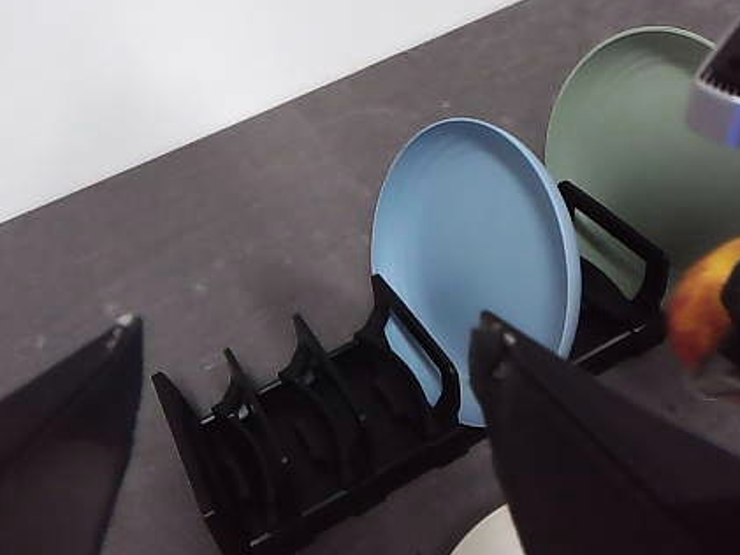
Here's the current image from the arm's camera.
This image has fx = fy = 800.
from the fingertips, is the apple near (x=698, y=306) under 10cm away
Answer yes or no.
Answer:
No.
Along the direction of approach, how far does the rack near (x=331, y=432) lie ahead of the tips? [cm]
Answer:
33.9cm.
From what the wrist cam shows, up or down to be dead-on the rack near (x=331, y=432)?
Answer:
I'd say down.
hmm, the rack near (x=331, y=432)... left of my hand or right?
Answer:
Right!
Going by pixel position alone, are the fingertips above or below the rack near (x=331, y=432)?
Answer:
The fingertips appear above the rack near (x=331, y=432) in the photo.
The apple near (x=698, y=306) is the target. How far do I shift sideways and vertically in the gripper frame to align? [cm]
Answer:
It's 15.6cm right and 8.8cm down in the gripper's frame.
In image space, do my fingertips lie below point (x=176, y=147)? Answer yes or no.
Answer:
Yes.
